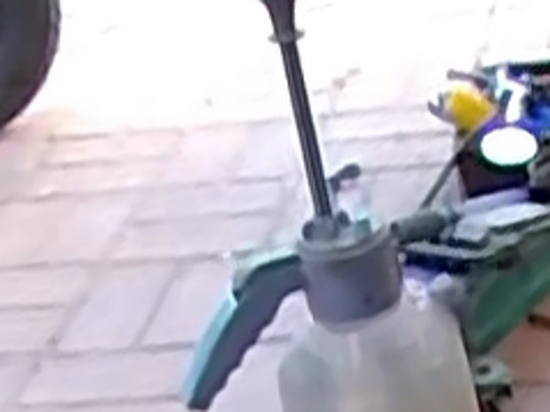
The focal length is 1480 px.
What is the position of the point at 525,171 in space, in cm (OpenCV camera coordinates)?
(25.1, -3.5, 146.8)

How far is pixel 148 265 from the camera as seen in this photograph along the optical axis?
5.417 ft

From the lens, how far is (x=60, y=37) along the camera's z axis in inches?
91.08

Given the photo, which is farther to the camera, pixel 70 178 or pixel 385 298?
pixel 70 178

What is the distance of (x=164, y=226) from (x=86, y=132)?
283 mm

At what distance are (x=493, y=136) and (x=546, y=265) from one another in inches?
6.90

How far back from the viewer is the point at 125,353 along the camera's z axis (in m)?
1.476

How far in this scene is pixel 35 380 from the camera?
1.476 meters

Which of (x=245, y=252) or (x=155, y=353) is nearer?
(x=155, y=353)

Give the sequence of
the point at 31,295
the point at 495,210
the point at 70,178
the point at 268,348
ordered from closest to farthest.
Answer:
1. the point at 268,348
2. the point at 495,210
3. the point at 31,295
4. the point at 70,178

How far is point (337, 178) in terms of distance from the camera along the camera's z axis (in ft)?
5.643

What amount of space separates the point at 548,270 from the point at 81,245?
59.1cm

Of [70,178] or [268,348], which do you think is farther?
[70,178]

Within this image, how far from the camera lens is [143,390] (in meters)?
1.403

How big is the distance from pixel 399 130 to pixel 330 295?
81.4 centimetres

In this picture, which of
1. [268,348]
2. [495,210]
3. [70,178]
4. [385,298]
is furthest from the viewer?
[70,178]

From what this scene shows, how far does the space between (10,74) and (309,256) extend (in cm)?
131.7

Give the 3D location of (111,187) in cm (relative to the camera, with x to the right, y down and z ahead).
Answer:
(-19.8, -2.2, 181.1)

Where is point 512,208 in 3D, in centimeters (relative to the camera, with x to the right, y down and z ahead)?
(22.1, 0.2, 136.8)

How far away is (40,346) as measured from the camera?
5.046 ft

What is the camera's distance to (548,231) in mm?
1368

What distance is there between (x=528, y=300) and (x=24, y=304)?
55.4 centimetres

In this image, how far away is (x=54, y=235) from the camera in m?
1.729
